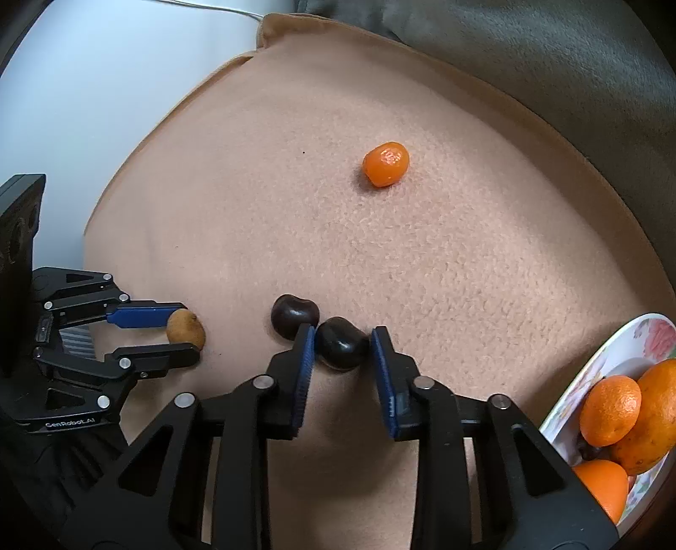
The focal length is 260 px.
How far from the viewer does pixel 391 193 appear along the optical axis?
0.474 feet

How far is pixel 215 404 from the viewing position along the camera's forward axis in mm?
69

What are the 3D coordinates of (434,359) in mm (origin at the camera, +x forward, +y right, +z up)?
(117, 46, -45)

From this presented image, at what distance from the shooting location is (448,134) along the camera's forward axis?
0.144 m

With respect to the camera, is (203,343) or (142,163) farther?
(142,163)

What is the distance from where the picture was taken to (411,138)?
15.0 cm

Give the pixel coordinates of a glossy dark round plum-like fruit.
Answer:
[341, 349]

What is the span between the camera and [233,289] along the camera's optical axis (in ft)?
0.510

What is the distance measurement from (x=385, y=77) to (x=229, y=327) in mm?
220

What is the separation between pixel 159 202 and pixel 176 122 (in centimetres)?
12.1

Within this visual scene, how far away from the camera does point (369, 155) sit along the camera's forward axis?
13.7 cm

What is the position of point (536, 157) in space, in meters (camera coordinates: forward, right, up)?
(0.123, 0.128, 0.072)

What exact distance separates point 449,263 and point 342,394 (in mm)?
87

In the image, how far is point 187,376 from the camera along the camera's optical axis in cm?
14.7

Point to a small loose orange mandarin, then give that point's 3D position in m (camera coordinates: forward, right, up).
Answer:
[385, 164], at (0.133, 0.025, 0.056)

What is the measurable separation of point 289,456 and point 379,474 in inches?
2.03

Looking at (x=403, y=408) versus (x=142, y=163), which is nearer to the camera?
(x=403, y=408)

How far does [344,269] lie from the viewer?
0.461 feet

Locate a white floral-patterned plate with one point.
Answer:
(609, 360)

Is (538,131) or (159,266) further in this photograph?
(159,266)
